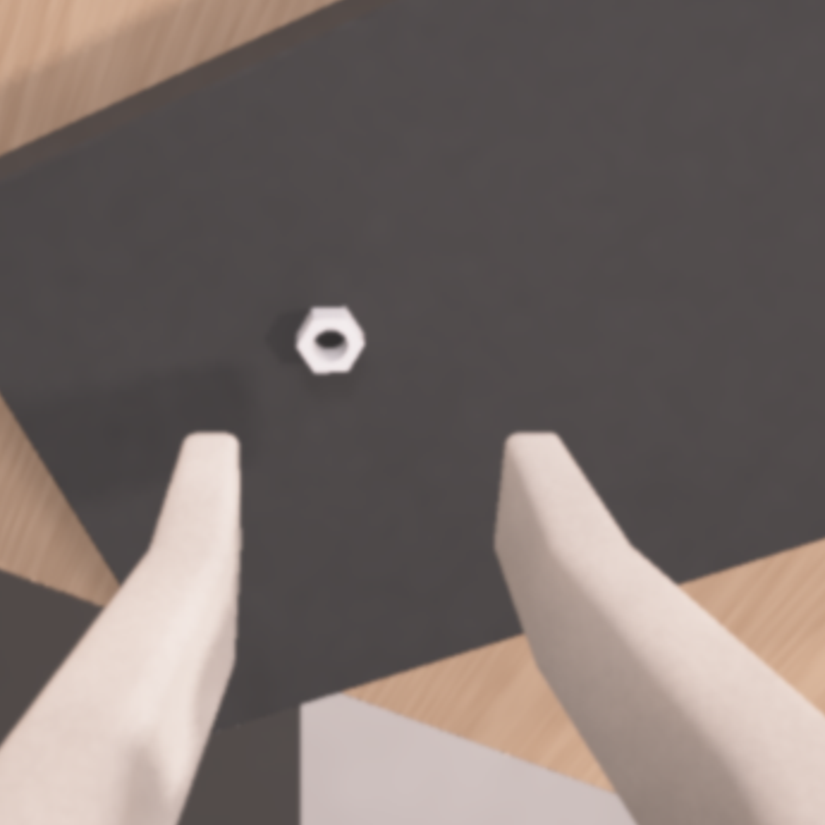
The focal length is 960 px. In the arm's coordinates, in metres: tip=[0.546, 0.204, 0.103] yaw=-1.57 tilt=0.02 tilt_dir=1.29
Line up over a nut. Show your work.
Nut: pixel (338, 355)
Where the gripper would land: (354, 371)
Offset right in the picture ≈ -0.003 m
Offset up in the picture ≈ 0.005 m
Picture right, in the arm's axes = (cos(yaw), sin(yaw)) = (cos(-1.57), sin(-1.57)) = (0.001, -1.000)
Picture up, in the arm's axes = (-sin(yaw), cos(yaw)) = (1.000, 0.001)
Move = offset right × picture right + offset up × picture up = -0.003 × (0.001, -1.000) + 0.005 × (1.000, 0.001) = (0.005, 0.003) m
Target = tip + move = (0.546, 0.204) + (0.005, 0.003) = (0.551, 0.207) m
Distance to move = √(0.005² + 0.003²) = 0.006 m
Lined up before the move (within 0.02 m)? 0.006 < 0.02, so yes
